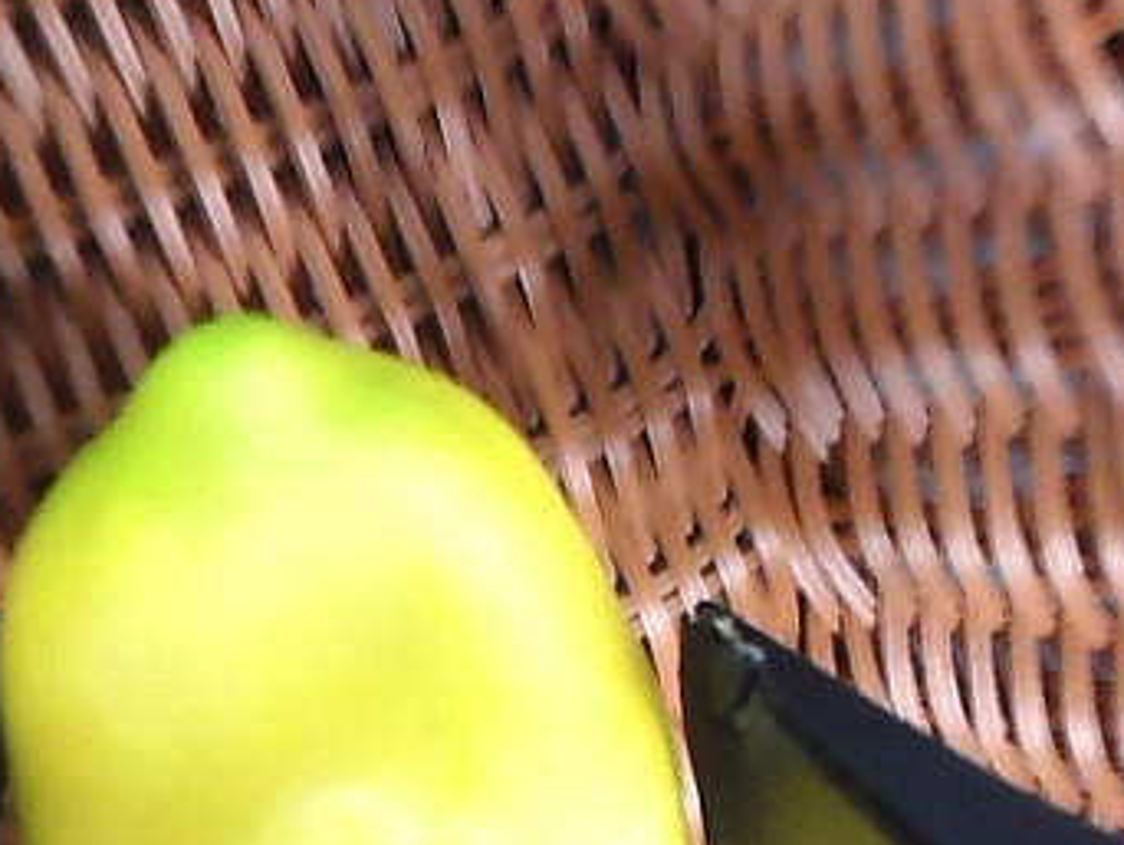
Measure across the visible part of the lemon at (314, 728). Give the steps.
True size ≈ 5.2 cm
Edge pixels: (4, 728), (668, 728)
Size in pixels = 668 − 4 = 664 px
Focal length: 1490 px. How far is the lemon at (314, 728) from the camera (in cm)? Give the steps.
Distance from the camera = focal length × true size ÷ size in pixels = 1490 × 5.2 ÷ 664 = 11.7 cm
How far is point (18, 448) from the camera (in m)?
0.157
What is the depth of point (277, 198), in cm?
16.0
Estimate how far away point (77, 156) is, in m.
0.155
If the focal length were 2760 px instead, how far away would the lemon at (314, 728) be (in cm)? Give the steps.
Distance from the camera = focal length × true size ÷ size in pixels = 2760 × 5.2 ÷ 664 = 21.6 cm
